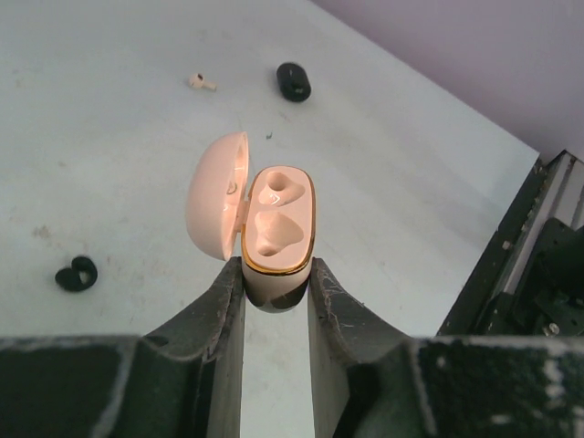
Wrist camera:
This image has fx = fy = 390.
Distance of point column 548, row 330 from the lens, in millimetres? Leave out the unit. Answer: 354
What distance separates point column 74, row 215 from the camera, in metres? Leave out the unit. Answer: 0.297
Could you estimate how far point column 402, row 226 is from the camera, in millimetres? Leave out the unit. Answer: 404
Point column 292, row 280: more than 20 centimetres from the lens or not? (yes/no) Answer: no
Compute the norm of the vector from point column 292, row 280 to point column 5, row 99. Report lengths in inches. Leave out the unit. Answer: 14.6
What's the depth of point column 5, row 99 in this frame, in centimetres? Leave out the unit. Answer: 35.0
